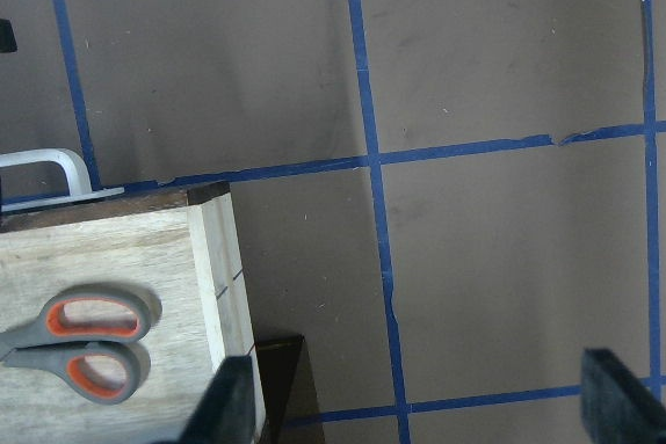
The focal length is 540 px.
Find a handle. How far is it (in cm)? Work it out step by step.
Pixel: (52, 327)
Opposite edges: (74, 288), (76, 341)
Size in the image = sqrt((76 - 74)^2 + (341 - 288)^2) = 53 px
True size: about 3.5 cm
Depth = focal length * true size / size in the image = 540 * 3.5 / 53 = 35.7 cm
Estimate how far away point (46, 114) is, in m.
0.461
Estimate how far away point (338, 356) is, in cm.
49.8
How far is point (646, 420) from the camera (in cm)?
11.1
